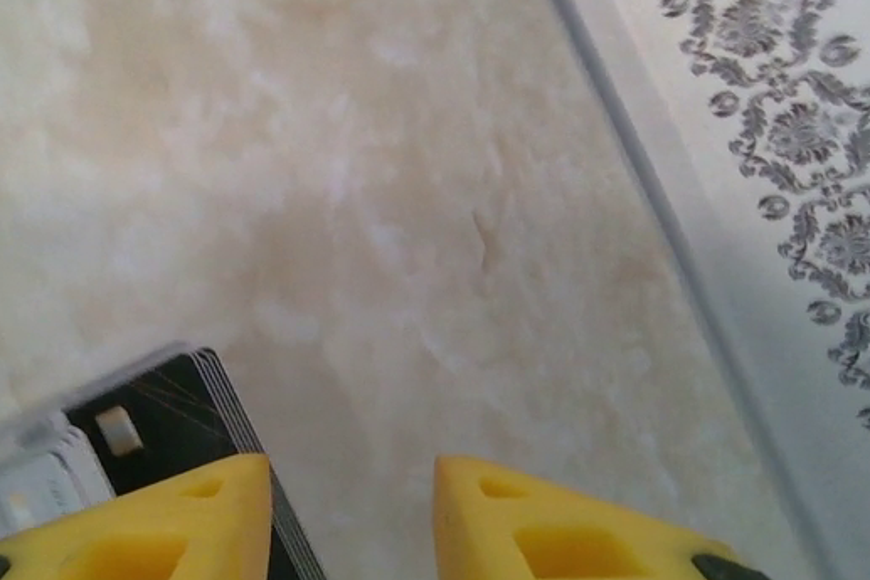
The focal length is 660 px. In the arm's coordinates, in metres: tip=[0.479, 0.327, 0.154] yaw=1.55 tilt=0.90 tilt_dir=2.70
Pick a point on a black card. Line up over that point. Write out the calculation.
Black card: at (174, 409)
Spot straight below the gripper: (147, 482)
Error right in the picture ≈ -0.008 m (measured in the arm's xy plane; from this camera angle, the point appears right of the landing spot)
Error up in the picture ≈ 0.017 m
Picture right, in the arm's axes = (cos(yaw), sin(yaw)) = (cos(1.55), sin(1.55)) = (0.021, 1.000)
Picture up, in the arm's axes = (-sin(yaw), cos(yaw)) = (-1.000, 0.021)
Move = error right · picture right + error up · picture up = -0.008 · (0.021, 1.000) + 0.017 · (-1.000, 0.021) = (-0.017, -0.008) m
Goal = tip + move = (0.479, 0.327) + (-0.017, -0.008) = (0.462, 0.319) m
Length of the move = √((-0.017)² + (-0.008)²) = 0.019 m
Lined up to begin with (within 0.02 m)? 0.019 < 0.02, so yes
